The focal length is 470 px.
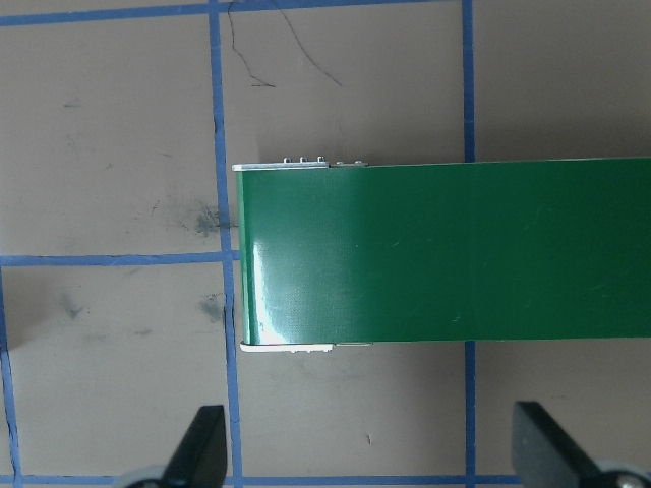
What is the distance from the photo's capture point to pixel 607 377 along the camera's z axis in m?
0.470

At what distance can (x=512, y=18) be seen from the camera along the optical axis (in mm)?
445

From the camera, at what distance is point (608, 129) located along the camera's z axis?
17.69 inches

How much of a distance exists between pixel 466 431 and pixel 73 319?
0.421 meters

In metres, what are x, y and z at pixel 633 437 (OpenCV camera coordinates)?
(0.307, 0.197, 0.474)

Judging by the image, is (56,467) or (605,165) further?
(56,467)

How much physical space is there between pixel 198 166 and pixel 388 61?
8.32 inches

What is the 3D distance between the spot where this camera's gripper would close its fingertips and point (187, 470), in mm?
68

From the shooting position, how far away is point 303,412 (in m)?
0.486

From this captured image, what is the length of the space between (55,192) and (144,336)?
0.564 feet

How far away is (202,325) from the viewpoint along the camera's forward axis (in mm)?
483

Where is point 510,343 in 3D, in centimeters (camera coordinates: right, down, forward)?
(18.0, 10.0, 47.1)

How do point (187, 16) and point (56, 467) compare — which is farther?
point (56, 467)

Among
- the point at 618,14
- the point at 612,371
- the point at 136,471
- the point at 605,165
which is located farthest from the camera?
the point at 136,471

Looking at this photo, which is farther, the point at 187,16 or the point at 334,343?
the point at 187,16

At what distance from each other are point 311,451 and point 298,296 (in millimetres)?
191

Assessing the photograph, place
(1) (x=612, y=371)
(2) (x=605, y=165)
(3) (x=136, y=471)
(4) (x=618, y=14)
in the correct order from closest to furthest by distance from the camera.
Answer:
(2) (x=605, y=165), (4) (x=618, y=14), (1) (x=612, y=371), (3) (x=136, y=471)

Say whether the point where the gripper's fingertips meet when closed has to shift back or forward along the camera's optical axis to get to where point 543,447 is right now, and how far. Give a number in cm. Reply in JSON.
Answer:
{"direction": "back", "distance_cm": 3.6}

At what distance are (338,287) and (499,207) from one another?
15.2cm

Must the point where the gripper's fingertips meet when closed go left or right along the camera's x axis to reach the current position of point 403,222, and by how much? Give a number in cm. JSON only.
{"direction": "right", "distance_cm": 5.0}

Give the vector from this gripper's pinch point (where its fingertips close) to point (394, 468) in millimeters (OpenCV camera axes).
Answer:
(55, 175, 327)

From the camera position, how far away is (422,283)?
40.2cm

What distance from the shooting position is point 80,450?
0.501 m

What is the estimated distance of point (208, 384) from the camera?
0.488 meters

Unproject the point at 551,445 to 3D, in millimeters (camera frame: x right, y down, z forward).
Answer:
(57, 52, 120)

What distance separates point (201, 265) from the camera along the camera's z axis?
0.478 metres

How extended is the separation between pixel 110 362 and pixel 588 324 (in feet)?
1.516
